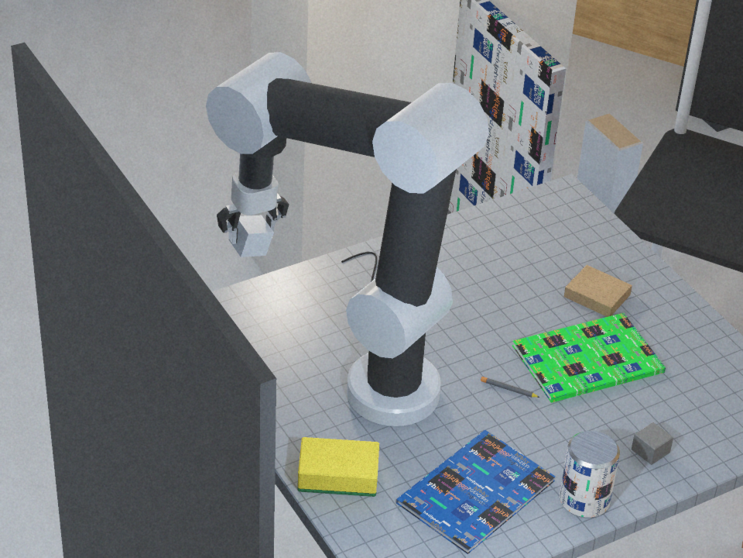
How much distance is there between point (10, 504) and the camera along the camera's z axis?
3.757 metres

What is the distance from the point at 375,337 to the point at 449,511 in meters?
0.272

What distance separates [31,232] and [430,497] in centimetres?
70.9

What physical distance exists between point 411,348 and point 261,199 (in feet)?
1.048

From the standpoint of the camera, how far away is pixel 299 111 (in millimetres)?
2457

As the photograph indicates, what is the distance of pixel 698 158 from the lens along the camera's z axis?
13.271ft

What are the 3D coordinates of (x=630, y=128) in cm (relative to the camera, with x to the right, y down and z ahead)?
(72.6, -42.2, 492.5)

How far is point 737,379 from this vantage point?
2.768 m

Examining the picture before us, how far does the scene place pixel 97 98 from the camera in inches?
193.65

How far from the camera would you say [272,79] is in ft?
8.258

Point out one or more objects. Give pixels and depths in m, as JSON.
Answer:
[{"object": "book", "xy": [587, 357], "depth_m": 2.774}]

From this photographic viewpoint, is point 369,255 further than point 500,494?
Yes

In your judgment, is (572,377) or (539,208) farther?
(539,208)

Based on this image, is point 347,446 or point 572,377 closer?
point 347,446

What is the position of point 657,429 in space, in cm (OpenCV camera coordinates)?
(42.7, 22.5, 262.4)

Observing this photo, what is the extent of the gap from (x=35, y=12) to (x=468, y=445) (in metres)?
3.046

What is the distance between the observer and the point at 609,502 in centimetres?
253.3

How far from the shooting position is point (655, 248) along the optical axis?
4.341 metres
